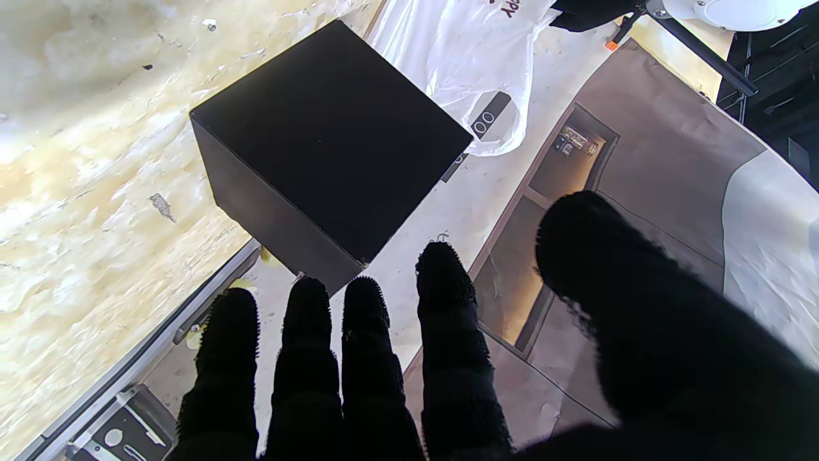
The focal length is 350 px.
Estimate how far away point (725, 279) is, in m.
0.779
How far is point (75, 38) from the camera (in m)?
0.133
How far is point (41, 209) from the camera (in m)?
0.179
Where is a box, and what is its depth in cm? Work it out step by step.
Location: (333, 141)
Edge pixels: (240, 79), (404, 223)
Size in the image = sqrt((404 - 240)**2 + (223 - 79)**2) = 218 px
True size ~ 14.4 cm
Distance = focal length * true size / size in the image = 350 * 14.4 / 218 = 23.1 cm
